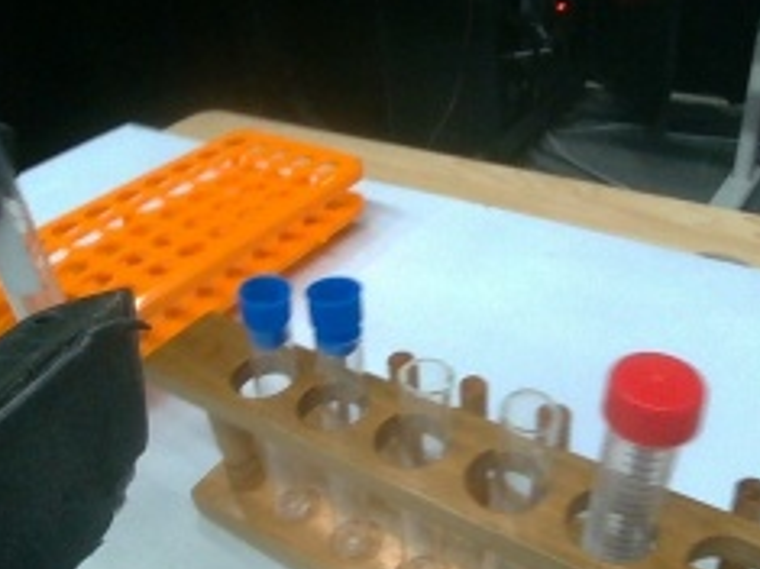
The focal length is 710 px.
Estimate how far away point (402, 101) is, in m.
1.684
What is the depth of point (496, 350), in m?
0.362
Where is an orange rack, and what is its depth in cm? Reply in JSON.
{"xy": [215, 221], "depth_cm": 40.6}
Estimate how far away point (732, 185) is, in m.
1.649
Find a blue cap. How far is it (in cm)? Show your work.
Location: (334, 292)
Endpoints: (334, 279), (334, 354)
Size in pixels = 354 − 279 = 75 px
Actual size ≈ 2.2 cm
Depth = focal length × actual size ÷ size in pixels = 710 × 2.2 ÷ 75 = 20.8 cm
